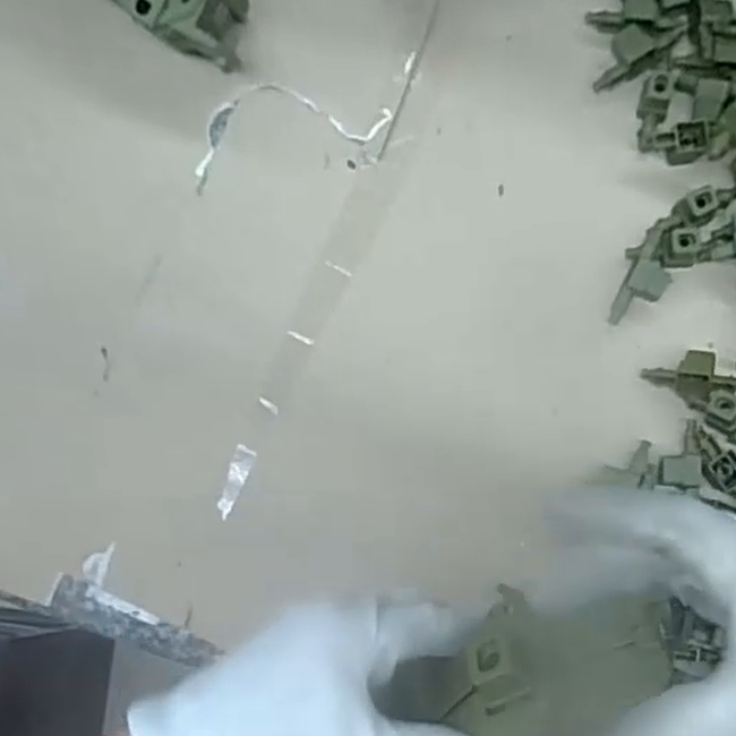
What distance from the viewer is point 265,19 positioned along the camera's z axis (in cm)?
62.6

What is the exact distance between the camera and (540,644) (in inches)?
10.55

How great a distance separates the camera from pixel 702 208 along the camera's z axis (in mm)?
562

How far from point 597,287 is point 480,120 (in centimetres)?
14.2

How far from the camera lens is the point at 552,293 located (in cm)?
57.7

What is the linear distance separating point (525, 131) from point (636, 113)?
0.077m

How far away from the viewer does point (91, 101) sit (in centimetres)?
62.5

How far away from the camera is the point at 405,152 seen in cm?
60.9

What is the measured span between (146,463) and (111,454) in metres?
0.025

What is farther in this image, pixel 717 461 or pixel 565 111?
pixel 565 111

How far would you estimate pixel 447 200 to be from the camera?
0.601 m

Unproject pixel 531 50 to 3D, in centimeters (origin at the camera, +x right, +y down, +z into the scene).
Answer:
(11.7, -21.2, 62.0)

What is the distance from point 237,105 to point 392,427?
0.794ft

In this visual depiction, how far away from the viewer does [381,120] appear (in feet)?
2.011

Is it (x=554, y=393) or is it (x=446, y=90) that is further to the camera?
(x=446, y=90)

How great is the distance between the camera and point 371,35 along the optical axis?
0.625m

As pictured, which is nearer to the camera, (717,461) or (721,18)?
(717,461)

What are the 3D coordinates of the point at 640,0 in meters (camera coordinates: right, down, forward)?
(0.186, -0.239, 0.602)

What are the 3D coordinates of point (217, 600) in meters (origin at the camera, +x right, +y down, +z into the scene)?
(-0.102, 0.160, 0.551)

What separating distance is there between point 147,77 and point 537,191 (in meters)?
0.273

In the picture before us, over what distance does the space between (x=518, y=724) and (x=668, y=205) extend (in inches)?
16.59
